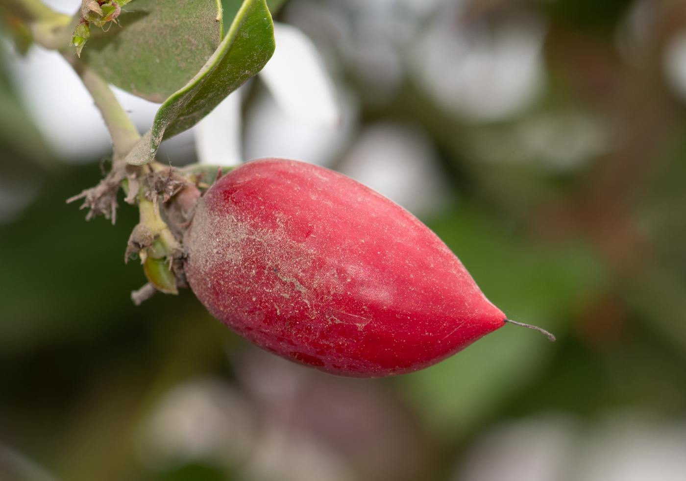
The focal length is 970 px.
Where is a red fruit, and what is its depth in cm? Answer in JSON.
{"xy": [329, 274], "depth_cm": 11.0}
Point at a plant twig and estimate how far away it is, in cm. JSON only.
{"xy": [108, 109], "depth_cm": 12.0}
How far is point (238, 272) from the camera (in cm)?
11.3
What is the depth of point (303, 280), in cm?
11.0
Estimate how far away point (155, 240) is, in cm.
11.7
